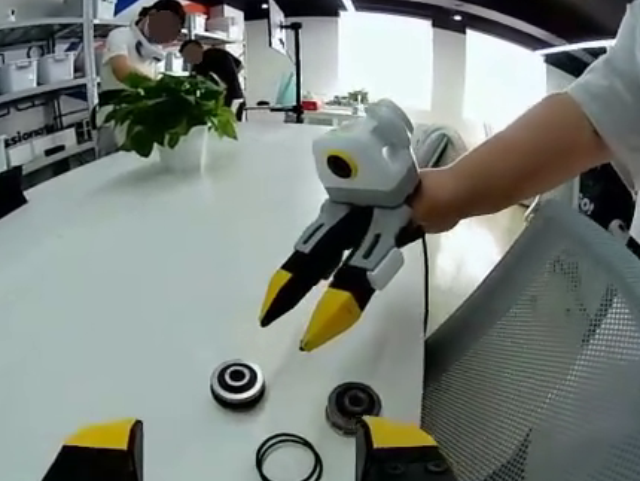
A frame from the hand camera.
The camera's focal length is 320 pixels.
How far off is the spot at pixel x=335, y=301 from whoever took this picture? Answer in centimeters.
The camera is 21.0cm from the spot at pixel x=335, y=301.
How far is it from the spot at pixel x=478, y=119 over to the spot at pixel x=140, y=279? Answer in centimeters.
Just about 567.7cm.
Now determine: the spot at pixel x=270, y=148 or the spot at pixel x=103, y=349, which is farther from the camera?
The spot at pixel x=270, y=148 is the farther one.
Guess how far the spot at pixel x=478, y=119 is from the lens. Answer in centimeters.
466.0cm, roughly.
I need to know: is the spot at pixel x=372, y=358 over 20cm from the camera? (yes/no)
Yes
